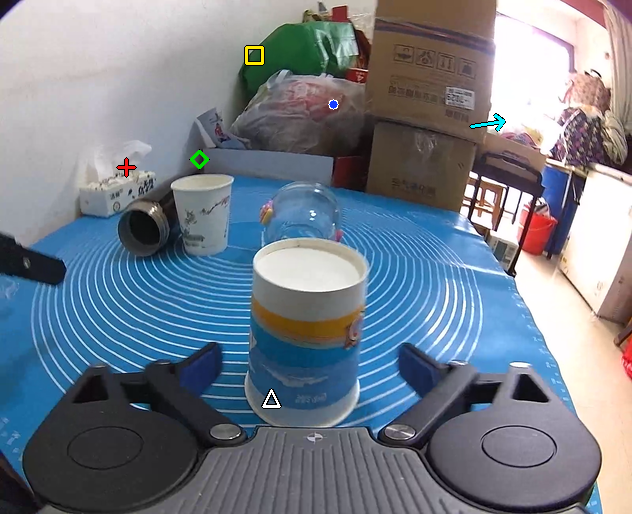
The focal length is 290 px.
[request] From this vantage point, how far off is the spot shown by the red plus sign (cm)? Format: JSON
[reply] {"value_cm": 44.0}
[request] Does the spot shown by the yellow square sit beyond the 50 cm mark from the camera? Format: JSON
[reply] {"value": true}
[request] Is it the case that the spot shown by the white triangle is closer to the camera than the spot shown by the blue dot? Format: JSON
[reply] {"value": true}
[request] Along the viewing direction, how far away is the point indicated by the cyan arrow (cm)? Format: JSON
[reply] {"value_cm": 60.6}
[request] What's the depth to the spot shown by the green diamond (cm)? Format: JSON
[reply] {"value_cm": 73.6}
